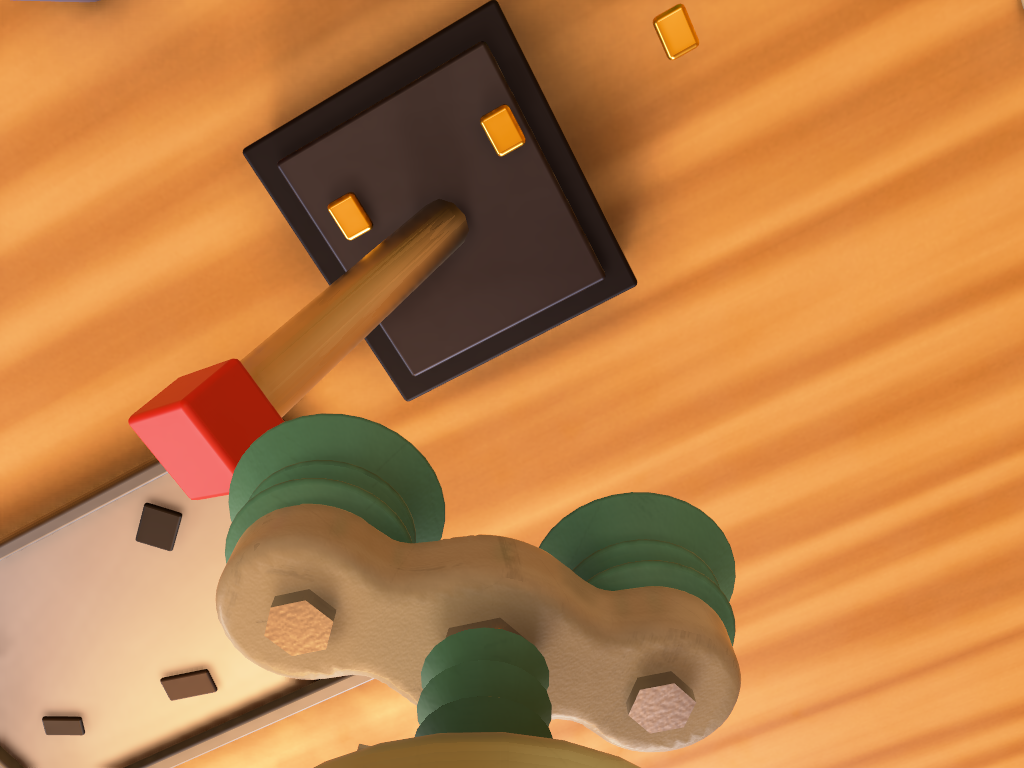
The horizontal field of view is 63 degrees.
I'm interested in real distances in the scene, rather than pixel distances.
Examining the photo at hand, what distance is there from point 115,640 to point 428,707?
1.373ft

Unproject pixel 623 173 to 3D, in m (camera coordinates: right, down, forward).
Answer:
(0.049, -0.092, 0.363)

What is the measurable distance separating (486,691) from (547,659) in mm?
15

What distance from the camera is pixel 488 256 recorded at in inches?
12.85

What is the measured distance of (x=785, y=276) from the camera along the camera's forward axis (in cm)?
38.3

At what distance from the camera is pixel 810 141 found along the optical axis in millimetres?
359

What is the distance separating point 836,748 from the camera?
1.650 feet

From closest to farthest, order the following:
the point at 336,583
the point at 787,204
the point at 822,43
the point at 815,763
the point at 336,583 → the point at 822,43 → the point at 787,204 → the point at 815,763

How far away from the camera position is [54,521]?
1.342ft

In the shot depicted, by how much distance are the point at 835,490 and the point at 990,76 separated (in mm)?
203

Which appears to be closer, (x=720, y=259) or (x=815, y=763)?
(x=720, y=259)

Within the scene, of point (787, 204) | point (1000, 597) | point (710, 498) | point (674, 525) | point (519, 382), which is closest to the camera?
point (674, 525)

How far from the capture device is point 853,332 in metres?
0.394

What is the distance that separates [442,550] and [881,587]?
0.415 meters

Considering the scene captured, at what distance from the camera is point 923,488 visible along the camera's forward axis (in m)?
0.430

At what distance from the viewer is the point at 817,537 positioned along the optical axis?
44.1cm

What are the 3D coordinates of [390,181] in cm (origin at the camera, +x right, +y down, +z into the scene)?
(-4.6, -7.6, 31.4)

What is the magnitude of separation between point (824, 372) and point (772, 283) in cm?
5.4

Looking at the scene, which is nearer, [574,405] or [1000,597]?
[574,405]

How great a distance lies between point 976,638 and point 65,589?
19.55 inches

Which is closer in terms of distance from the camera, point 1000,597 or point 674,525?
point 674,525

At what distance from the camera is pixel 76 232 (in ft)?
1.219

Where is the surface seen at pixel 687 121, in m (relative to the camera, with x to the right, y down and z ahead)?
(0.075, -0.111, 0.355)
